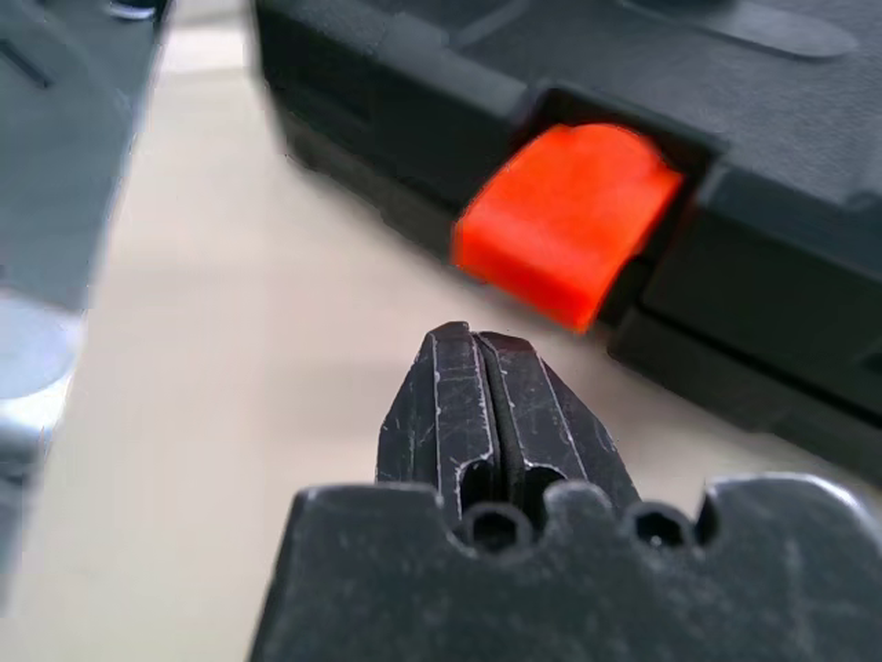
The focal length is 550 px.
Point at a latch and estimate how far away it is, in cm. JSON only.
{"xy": [568, 219], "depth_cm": 9.0}
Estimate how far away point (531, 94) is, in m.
0.114
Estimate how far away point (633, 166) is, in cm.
10.0
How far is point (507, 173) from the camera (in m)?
0.098
